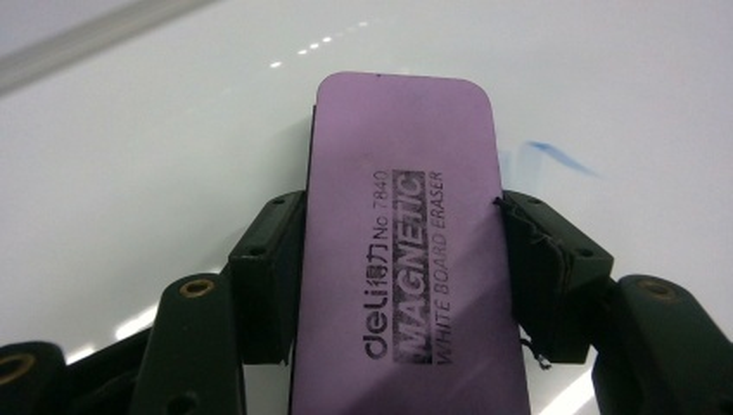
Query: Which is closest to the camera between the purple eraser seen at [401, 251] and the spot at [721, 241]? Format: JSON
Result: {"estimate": "purple eraser seen at [401, 251]"}
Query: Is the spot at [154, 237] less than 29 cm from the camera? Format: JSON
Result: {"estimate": true}
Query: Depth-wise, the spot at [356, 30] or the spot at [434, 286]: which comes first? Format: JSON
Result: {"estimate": "spot at [434, 286]"}
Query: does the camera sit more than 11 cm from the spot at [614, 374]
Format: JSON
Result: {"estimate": false}
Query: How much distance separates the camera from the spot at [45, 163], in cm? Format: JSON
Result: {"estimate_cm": 13.0}
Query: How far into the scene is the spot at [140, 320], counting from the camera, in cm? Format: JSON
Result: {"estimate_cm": 11.1}
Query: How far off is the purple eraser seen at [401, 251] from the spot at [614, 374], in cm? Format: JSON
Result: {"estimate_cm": 4.3}
